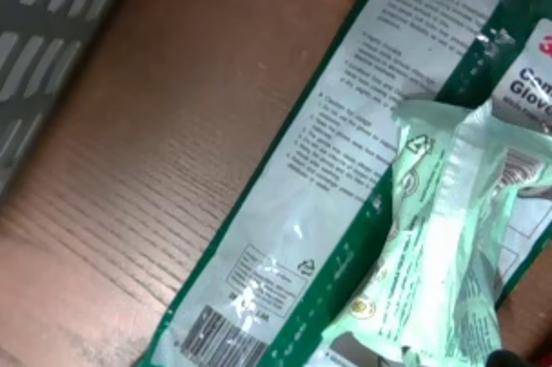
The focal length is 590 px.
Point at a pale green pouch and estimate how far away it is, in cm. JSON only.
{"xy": [418, 317], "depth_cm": 24.5}
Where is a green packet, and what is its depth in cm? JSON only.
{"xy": [523, 11], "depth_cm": 26.0}
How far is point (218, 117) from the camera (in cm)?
29.7
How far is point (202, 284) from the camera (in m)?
0.30
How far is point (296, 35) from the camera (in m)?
0.29
